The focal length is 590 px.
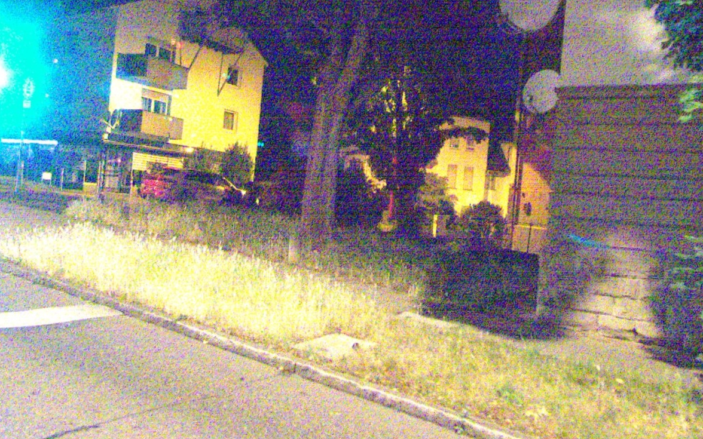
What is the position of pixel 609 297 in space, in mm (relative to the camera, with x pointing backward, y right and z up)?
(-6992, 3103, -901)

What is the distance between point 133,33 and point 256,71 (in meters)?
9.09

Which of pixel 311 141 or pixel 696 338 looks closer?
pixel 696 338

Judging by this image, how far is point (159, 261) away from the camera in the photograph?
7577 millimetres

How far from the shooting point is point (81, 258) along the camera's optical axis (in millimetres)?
7537

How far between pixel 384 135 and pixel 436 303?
1399 cm

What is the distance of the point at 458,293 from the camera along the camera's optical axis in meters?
8.87

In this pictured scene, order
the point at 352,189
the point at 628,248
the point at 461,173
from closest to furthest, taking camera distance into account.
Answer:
1. the point at 628,248
2. the point at 352,189
3. the point at 461,173

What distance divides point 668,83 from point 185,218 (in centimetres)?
1020

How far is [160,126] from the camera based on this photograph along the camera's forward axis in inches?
1212

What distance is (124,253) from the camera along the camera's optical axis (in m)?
7.57

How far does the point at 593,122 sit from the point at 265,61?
33.8 meters

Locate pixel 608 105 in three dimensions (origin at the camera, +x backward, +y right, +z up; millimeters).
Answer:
(-7057, 3163, 1351)

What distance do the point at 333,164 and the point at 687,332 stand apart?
750 centimetres

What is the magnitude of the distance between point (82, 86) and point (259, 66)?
11187 millimetres

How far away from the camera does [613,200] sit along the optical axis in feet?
23.1

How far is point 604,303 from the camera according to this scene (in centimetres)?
703

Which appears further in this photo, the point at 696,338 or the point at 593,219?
the point at 593,219

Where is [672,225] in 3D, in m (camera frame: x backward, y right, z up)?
(-6.68, 3.73, -0.07)

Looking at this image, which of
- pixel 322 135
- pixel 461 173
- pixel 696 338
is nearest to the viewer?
pixel 696 338

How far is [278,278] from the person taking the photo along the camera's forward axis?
864cm

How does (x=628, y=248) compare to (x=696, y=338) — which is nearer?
(x=696, y=338)

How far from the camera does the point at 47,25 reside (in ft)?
109
